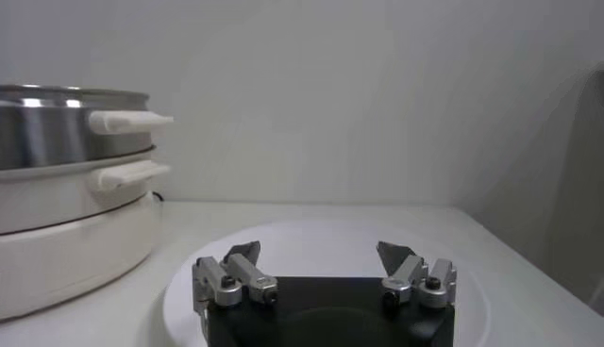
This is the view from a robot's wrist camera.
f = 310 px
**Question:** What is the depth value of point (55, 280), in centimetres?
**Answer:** Roughly 30 cm from the viewpoint.

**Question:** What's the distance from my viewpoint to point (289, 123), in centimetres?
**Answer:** Approximately 63 cm.

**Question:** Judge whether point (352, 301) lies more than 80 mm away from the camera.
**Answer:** yes

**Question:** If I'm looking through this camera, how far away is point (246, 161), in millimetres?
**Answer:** Depth: 656 mm.

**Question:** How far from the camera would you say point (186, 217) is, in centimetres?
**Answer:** Somewhere near 59 cm.

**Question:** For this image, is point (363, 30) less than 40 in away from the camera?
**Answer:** yes

